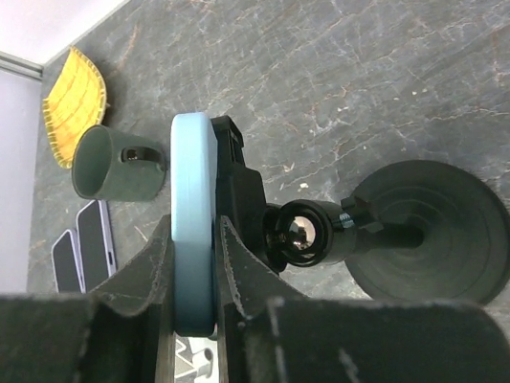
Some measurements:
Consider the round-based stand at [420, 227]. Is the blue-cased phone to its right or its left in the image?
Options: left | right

left

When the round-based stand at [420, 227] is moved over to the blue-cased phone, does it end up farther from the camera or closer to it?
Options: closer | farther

closer

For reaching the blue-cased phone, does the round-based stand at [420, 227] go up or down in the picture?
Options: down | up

up

